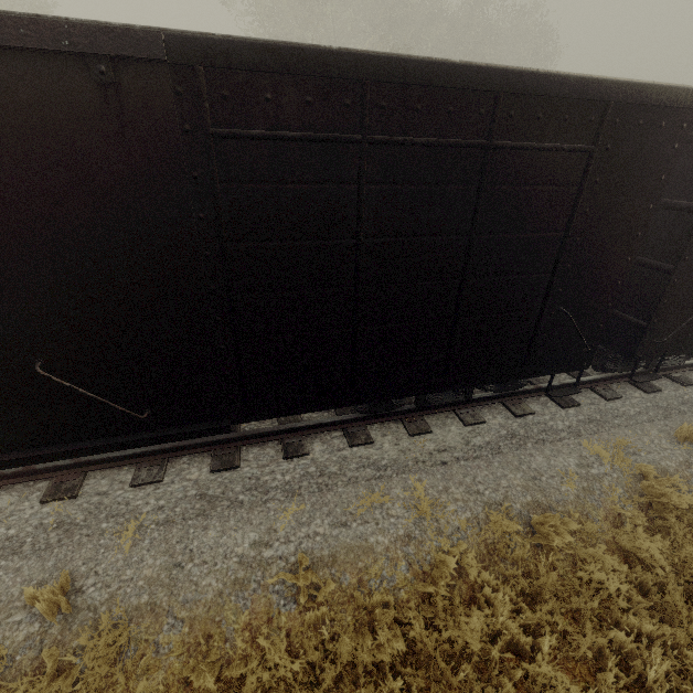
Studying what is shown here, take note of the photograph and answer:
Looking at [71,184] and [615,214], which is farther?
[615,214]

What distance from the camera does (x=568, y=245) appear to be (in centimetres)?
440

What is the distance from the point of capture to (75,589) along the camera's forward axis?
3.86 meters

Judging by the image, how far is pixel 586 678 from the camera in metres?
3.71

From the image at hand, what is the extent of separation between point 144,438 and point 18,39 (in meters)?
3.41

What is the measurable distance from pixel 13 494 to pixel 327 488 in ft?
13.6

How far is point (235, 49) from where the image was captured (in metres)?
2.65

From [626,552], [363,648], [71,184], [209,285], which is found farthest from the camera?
[626,552]

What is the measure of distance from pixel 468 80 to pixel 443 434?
15.7 feet

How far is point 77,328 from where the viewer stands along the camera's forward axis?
10.8ft

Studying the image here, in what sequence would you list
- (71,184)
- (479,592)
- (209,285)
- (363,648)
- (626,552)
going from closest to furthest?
1. (71,184)
2. (209,285)
3. (363,648)
4. (479,592)
5. (626,552)

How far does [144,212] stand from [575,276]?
5.05 metres

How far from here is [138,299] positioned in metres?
3.33

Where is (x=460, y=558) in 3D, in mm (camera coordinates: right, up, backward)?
(1462, -2717, -4500)

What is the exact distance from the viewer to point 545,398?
6852 millimetres

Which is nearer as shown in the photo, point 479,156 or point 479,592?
point 479,156

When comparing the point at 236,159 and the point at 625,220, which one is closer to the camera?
the point at 236,159

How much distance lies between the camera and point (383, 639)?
3712 mm

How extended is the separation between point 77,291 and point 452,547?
199 inches

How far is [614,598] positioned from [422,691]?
2.72m

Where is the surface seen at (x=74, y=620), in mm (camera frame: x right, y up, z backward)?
(-2805, -2833, -3662)

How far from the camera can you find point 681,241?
16.7 ft

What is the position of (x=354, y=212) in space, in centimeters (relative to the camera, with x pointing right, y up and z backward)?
(8, 133, -351)
